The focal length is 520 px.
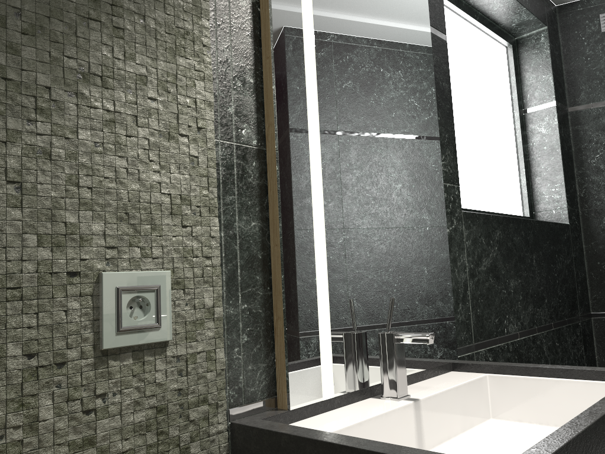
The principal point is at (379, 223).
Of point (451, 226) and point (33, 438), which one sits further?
point (451, 226)

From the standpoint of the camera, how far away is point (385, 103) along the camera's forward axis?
58.7 inches

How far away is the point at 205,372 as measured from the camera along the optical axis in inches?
39.5

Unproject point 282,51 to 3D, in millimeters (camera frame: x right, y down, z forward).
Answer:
(-228, -402, 1207)

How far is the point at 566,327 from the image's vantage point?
245 centimetres

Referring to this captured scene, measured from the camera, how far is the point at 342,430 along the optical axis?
103 cm

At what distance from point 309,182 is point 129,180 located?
1.33 ft

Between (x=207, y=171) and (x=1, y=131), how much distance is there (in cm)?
35

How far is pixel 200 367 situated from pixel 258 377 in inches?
5.6

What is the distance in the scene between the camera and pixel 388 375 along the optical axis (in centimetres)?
126

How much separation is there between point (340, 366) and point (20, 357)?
0.65 meters

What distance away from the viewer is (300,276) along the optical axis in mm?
1163

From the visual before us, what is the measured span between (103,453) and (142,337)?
19cm

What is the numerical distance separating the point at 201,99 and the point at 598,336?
2388mm

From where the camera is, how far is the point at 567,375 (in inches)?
53.3

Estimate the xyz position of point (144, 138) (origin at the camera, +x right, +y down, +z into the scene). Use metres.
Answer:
(-0.44, -0.16, 0.97)

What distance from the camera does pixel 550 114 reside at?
8.99 ft

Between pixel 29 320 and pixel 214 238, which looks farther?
pixel 214 238

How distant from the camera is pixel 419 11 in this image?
1701 millimetres

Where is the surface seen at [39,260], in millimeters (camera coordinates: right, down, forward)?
(-536, 60, 814)

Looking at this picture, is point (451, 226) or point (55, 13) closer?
point (55, 13)

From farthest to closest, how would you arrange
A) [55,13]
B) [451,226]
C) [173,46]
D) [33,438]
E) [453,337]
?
[451,226] > [453,337] > [173,46] > [55,13] > [33,438]

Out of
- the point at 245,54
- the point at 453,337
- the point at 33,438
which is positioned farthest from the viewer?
the point at 453,337
